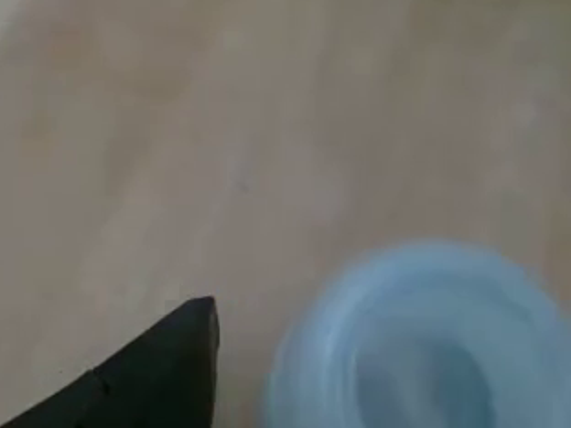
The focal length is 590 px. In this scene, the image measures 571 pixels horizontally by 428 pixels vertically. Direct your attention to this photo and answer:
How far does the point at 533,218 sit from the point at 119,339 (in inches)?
3.97

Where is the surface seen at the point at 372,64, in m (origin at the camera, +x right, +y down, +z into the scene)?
(0.023, -0.040, 0.160)

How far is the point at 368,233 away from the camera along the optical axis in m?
0.139

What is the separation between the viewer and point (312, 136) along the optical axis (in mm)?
149

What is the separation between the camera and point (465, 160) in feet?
0.495

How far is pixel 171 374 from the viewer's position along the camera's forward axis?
0.243 feet

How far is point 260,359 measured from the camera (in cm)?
12.4

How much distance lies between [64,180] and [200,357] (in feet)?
0.222

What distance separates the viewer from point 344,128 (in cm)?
15.0

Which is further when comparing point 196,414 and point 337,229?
point 337,229

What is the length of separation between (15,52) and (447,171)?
0.114 meters

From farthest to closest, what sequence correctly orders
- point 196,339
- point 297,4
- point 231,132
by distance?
point 297,4 → point 231,132 → point 196,339

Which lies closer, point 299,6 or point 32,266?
point 32,266

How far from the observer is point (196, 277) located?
13.0 centimetres

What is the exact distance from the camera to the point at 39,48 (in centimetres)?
15.1

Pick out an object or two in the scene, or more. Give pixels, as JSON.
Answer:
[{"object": "small white bottle", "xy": [432, 392]}]

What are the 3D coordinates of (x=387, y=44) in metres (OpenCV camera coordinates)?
(0.028, -0.047, 0.164)
